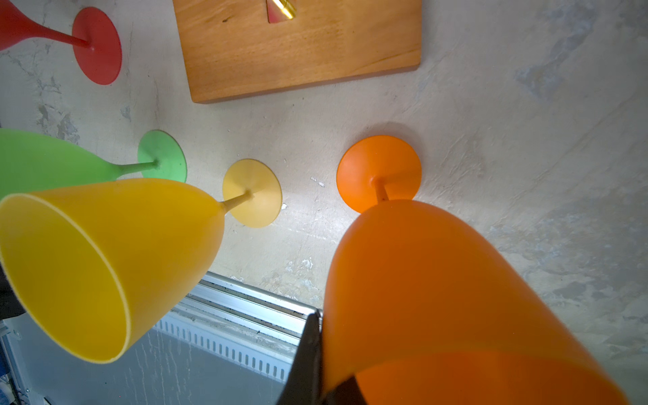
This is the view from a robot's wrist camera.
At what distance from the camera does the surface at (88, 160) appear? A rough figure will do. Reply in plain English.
198 mm or so.
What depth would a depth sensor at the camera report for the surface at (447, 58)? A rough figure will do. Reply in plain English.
I'd estimate 181 mm.
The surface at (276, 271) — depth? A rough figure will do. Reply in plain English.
It's roughly 277 mm from the lens.
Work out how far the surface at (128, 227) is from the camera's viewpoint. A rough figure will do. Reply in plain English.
I'd estimate 105 mm.
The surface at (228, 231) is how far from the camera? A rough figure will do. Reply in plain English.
It's roughly 282 mm from the lens.
